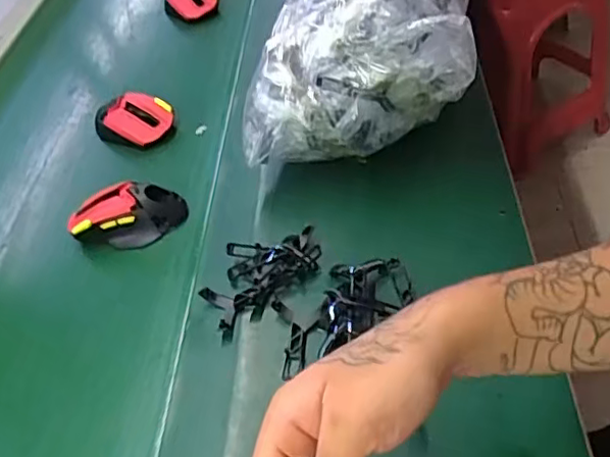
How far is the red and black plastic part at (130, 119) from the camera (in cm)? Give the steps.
Opposite edges: (94, 119), (175, 119)
Real size ≈ 9.7 cm
Size in the image = 175 - 94 = 81 px
Focal length ≈ 640 px
Depth = focal length × real size / size in the image = 640 × 9.7 / 81 = 76.6 cm
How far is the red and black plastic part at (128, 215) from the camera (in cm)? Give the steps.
Opposite edges: (79, 207), (185, 221)
Real size ≈ 10.9 cm
Size in the image = √((185 - 79)² + (221 - 207)²) = 107 px
Depth = focal length × real size / size in the image = 640 × 10.9 / 107 = 65.2 cm
